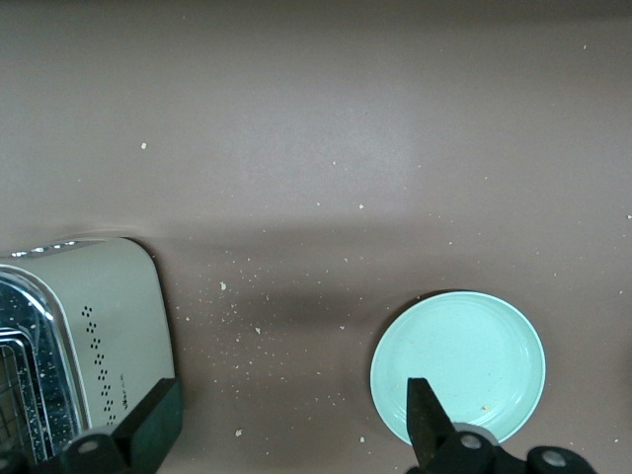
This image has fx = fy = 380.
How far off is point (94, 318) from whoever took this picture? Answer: Approximately 11.8 inches
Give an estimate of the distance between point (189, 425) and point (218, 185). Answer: Approximately 11.6 inches
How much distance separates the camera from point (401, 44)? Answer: Approximately 15.9 inches
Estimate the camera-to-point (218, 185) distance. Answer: Approximately 16.7 inches
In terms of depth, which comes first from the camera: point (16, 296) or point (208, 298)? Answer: Point (16, 296)
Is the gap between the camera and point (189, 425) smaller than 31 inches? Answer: Yes
